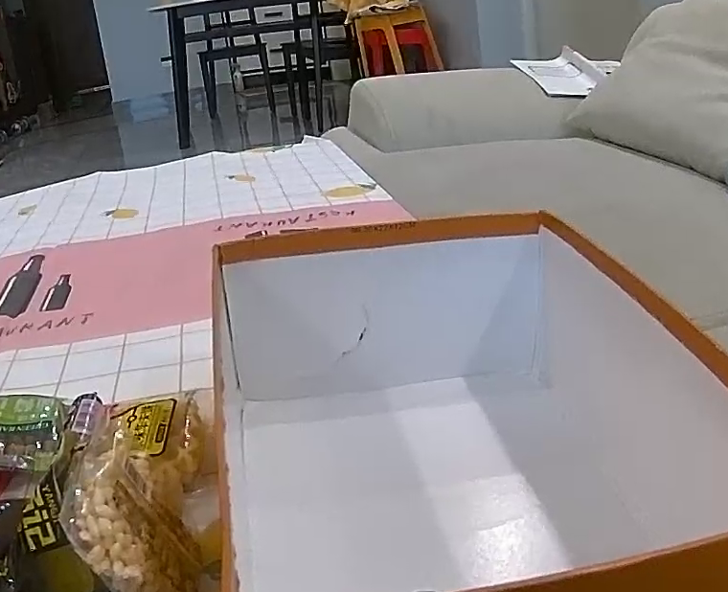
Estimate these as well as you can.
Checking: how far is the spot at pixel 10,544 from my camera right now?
Its depth is about 26.8 centimetres.

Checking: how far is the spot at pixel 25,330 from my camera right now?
Its depth is about 58.9 centimetres.

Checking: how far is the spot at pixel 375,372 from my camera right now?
Its depth is about 45.8 centimetres.

